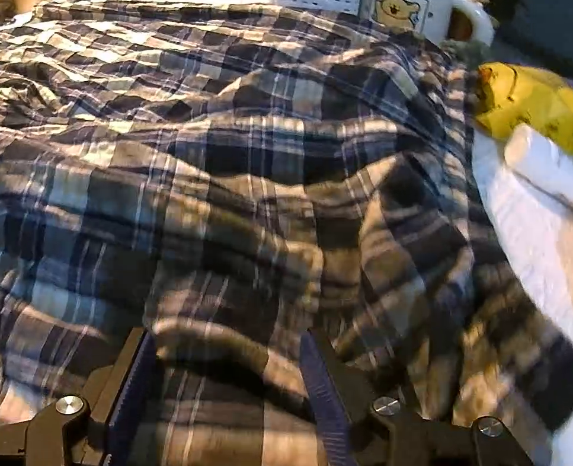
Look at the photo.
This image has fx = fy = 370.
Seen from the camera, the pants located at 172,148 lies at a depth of 17.3 cm.
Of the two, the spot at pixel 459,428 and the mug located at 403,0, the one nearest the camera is the spot at pixel 459,428.
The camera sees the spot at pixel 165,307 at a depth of 12.0 cm.
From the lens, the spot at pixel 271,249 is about 14.2 cm away.
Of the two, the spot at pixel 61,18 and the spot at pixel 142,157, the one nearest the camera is the spot at pixel 142,157.
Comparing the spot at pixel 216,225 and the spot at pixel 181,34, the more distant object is the spot at pixel 181,34.
